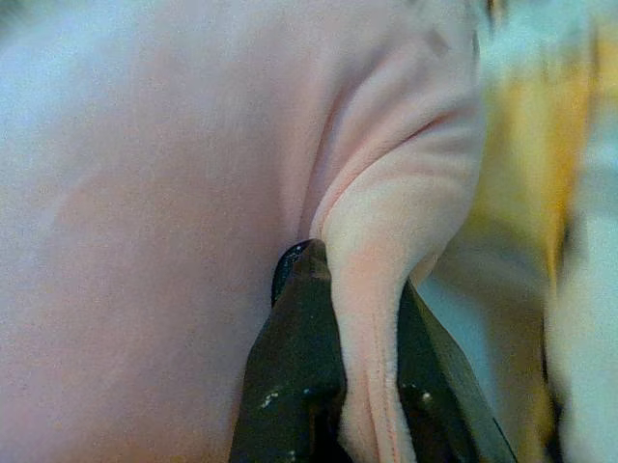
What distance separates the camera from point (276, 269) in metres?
0.085

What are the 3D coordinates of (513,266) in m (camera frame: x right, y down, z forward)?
(0.097, 0.018, 0.187)

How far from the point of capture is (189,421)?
73 mm

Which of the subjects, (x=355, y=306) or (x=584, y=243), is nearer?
(x=355, y=306)

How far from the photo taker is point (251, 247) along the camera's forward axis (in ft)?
0.301

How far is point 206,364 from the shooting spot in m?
0.077

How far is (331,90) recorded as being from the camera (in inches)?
4.15

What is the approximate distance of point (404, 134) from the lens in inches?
4.09

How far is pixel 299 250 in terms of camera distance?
0.092 metres

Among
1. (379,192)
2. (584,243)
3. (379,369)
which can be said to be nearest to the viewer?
(379,369)

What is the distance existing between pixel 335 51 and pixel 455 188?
0.161 feet

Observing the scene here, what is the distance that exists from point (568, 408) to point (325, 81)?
135 millimetres

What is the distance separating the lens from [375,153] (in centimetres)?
10.2

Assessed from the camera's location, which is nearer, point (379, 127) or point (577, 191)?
point (379, 127)

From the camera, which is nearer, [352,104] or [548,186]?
[352,104]

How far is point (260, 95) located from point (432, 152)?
0.047 m

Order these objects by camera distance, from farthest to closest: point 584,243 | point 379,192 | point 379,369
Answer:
point 584,243 → point 379,192 → point 379,369

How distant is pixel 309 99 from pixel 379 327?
6.7cm

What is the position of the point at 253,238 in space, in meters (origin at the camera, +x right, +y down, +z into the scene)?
(-0.013, 0.002, 0.093)

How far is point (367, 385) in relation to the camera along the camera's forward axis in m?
0.057

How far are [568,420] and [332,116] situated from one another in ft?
0.420

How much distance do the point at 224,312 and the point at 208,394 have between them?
16 millimetres

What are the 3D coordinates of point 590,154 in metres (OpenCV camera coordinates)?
(0.126, -0.034, 0.176)
